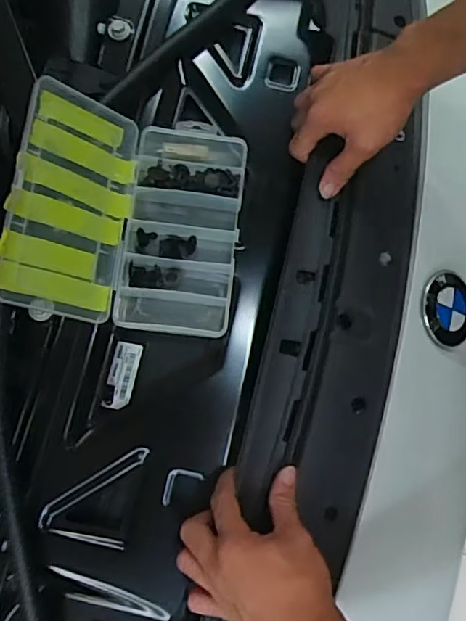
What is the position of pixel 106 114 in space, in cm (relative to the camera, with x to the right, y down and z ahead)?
(-11.9, -18.3, 52.4)

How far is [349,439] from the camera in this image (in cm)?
50.3

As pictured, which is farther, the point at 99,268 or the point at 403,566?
the point at 99,268

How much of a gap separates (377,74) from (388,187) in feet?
0.373

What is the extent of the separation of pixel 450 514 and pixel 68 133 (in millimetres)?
471

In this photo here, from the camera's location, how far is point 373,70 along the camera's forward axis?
0.469 meters

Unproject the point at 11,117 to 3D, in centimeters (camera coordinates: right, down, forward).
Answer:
(-25.8, -22.6, 65.4)

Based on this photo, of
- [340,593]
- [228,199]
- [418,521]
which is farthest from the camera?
[228,199]

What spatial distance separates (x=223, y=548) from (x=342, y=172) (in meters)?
0.336

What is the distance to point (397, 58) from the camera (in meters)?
0.453

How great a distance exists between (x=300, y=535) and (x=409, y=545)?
0.342ft

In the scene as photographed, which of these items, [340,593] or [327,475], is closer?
[340,593]

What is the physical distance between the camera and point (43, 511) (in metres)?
0.494

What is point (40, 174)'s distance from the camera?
1.574ft

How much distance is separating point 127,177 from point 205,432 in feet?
0.828

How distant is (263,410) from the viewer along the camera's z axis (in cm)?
51.0

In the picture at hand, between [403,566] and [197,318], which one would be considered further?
[197,318]

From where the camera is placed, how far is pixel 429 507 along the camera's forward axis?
49.4cm

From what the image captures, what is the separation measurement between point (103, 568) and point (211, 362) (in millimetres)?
201

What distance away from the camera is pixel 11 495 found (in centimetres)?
49.1

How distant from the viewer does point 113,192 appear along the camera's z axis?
1.736ft

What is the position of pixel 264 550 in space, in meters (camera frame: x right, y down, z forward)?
(0.023, 0.177, 0.423)

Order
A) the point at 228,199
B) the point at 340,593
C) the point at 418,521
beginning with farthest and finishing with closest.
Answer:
1. the point at 228,199
2. the point at 418,521
3. the point at 340,593
